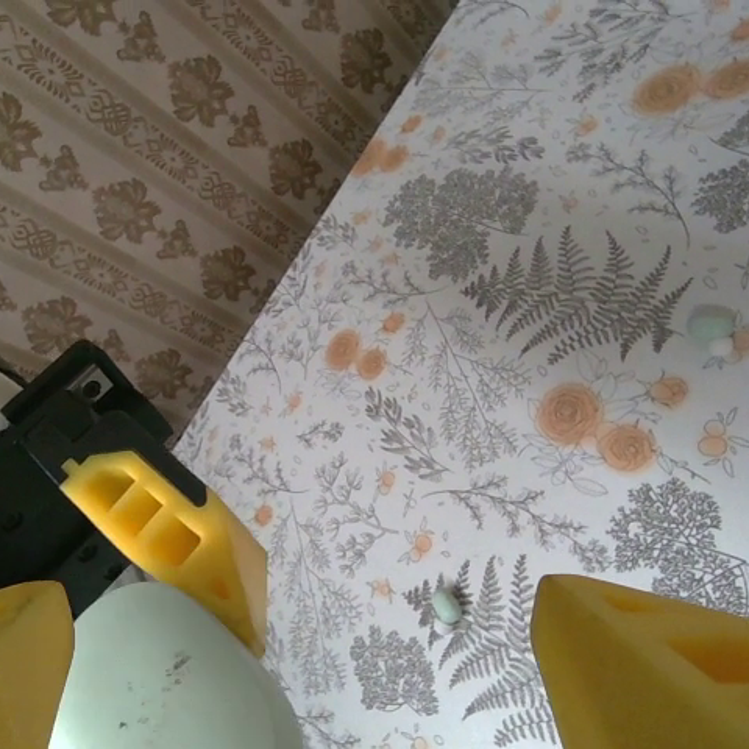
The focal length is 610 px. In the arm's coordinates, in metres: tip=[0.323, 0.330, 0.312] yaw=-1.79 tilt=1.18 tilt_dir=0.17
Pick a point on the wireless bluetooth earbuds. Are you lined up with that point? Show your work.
Wireless bluetooth earbuds: at (712, 326)
Going straight down, the gripper lands at: (741, 710)
Offset right in the image: about 0.056 m (measured parallel to the ground, though from here the point appears left of the landing spot)
Offset up in the image: about 0.185 m
Image right, in the arm's axes = (cos(yaw), sin(yaw)) = (cos(-1.79), sin(-1.79)) = (-0.217, -0.976)
Image up, in the arm's axes = (-sin(yaw), cos(yaw)) = (0.976, -0.217)
Move = offset right * image right + offset up * image up = 0.056 * (-0.217, -0.976) + 0.185 * (0.976, -0.217) = (0.168, -0.095) m
Target = tip + move = (0.323, 0.330) + (0.168, -0.095) = (0.491, 0.235) m
Distance to move = sqrt(0.168^2 + (-0.095)^2) = 0.193 m
Lined up (within 0.02 m)? 0.193 >= 0.02, so no
